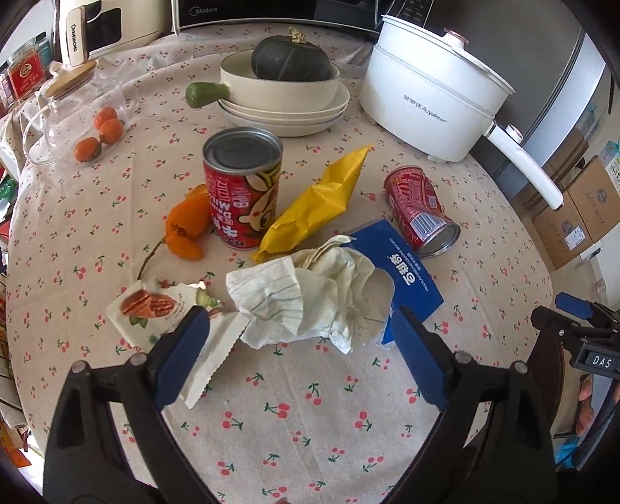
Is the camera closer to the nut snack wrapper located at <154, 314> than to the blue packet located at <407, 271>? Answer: Yes
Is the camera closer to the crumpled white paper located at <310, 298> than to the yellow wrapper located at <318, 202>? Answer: Yes
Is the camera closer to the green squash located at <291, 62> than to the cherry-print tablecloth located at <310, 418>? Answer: No
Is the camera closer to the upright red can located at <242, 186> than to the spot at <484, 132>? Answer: Yes
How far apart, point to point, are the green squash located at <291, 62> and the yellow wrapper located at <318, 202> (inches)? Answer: 7.0
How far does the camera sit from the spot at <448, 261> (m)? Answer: 0.214
